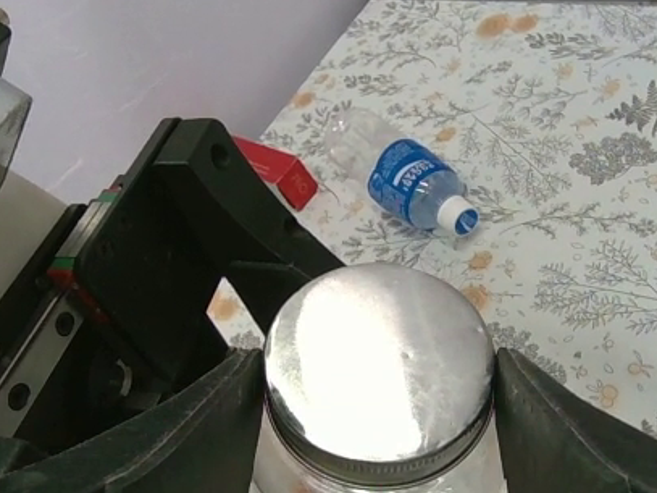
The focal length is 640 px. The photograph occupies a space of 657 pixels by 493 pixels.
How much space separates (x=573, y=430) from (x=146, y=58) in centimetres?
76.4

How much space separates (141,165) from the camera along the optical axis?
17.6 centimetres

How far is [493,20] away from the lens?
0.730 m

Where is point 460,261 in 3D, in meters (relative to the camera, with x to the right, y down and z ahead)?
(0.118, 0.013, 0.555)

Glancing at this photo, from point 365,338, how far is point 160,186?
7.7 cm

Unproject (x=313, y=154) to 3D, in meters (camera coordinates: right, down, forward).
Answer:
(-0.016, -0.108, 0.766)

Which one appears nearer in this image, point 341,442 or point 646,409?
point 341,442

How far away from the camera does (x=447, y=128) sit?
664 mm

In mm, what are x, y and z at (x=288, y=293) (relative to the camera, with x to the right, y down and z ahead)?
(-12, 15, 202)

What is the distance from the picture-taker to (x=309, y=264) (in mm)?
197

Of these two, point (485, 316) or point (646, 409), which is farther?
point (485, 316)

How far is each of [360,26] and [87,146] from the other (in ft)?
1.271

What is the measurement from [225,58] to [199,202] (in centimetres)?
69.6

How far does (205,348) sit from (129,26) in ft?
2.058

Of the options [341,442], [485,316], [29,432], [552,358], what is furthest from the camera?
[485,316]

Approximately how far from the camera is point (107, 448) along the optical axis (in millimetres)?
89

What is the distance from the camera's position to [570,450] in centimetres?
8.4

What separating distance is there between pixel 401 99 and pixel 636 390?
0.438 m

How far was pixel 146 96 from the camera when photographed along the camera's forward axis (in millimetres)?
780

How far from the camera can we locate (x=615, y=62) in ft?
1.944

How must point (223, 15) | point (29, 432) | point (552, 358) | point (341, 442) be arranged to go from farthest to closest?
point (223, 15)
point (552, 358)
point (29, 432)
point (341, 442)

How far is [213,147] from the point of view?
185 mm

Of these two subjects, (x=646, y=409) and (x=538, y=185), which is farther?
(x=538, y=185)
